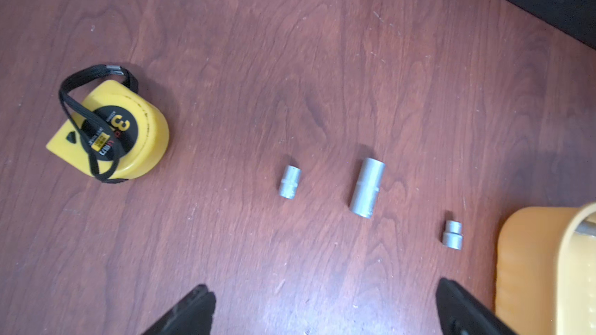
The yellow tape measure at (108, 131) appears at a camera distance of 14.9 centimetres.
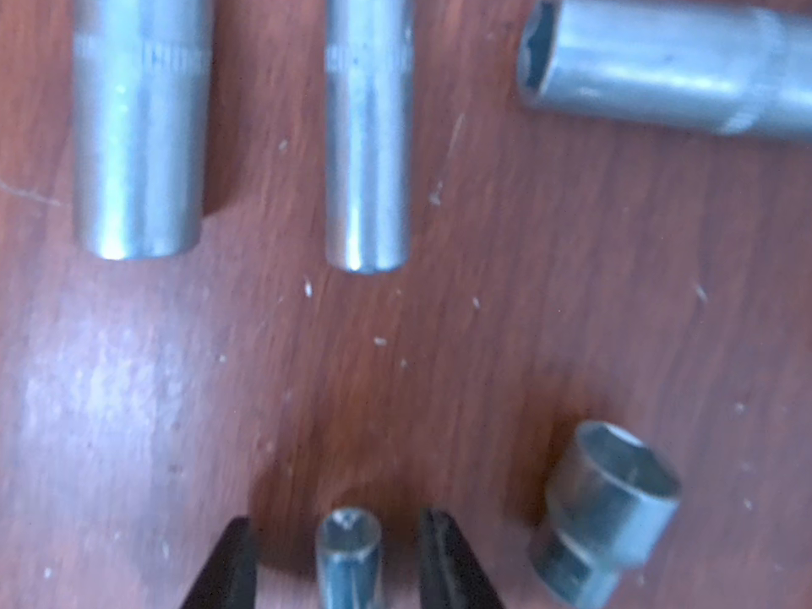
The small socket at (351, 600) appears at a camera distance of 9.2 centimetres.
